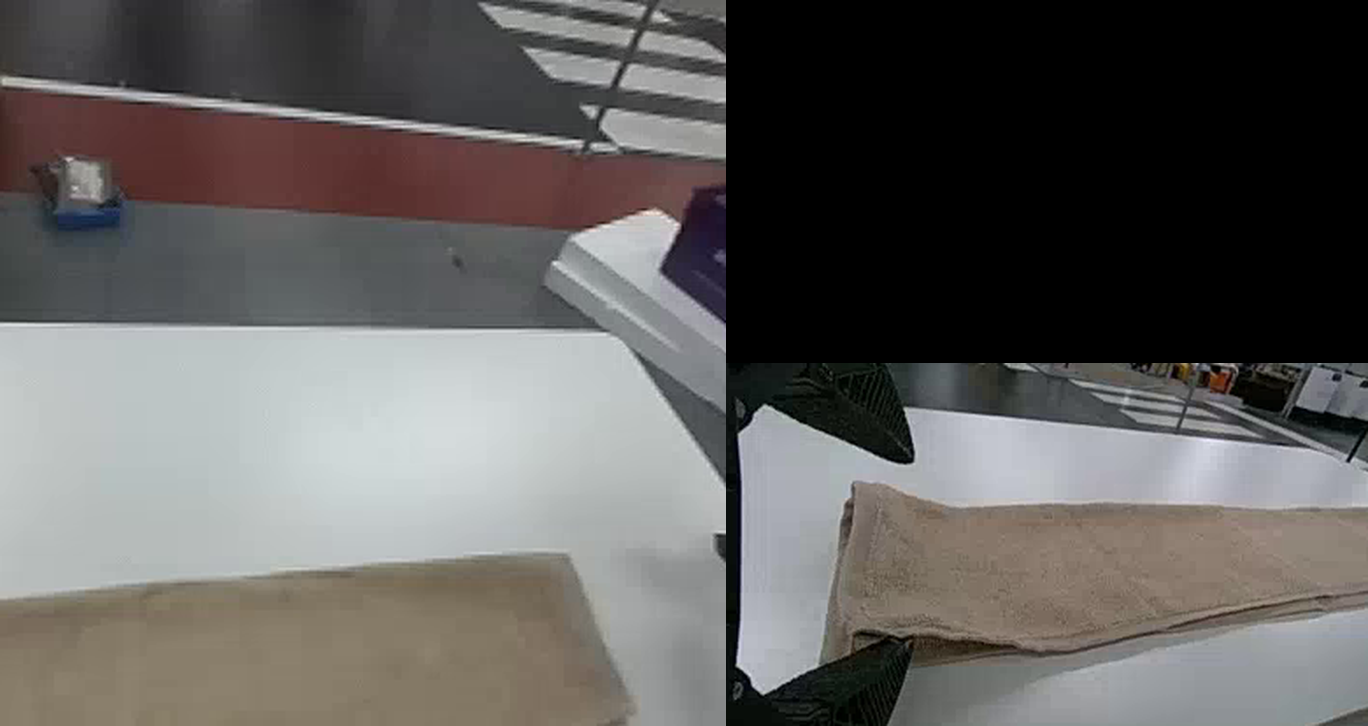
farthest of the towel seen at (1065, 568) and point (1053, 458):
point (1053, 458)
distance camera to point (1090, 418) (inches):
172.3
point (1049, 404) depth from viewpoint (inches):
179.8
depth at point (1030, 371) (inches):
251.4
